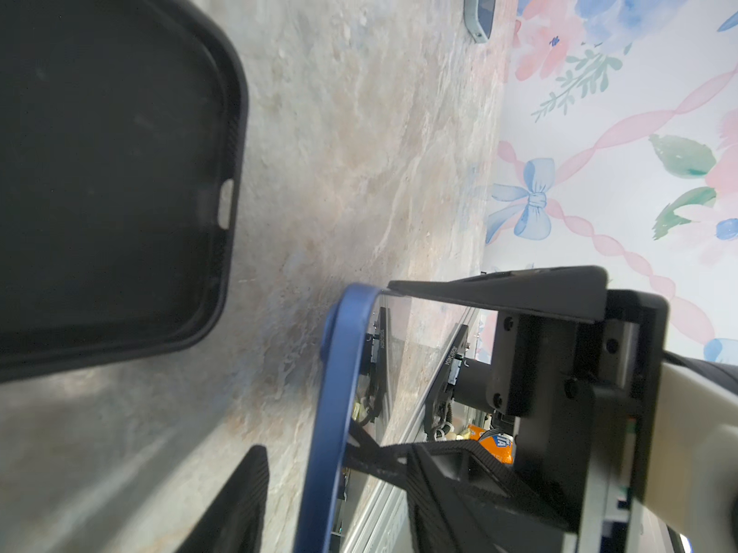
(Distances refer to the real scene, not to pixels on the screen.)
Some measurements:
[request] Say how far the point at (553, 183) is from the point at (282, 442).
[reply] 0.651 m
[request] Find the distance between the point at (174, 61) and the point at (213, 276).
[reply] 0.049 m
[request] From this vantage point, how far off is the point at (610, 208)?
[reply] 0.588 m
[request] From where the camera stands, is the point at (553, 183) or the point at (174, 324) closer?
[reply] the point at (174, 324)
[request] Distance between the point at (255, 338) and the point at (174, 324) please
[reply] 0.035 m
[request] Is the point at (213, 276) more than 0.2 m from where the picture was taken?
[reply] no
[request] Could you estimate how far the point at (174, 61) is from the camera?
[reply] 0.068 m
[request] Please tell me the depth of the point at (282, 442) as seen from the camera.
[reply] 0.132 m
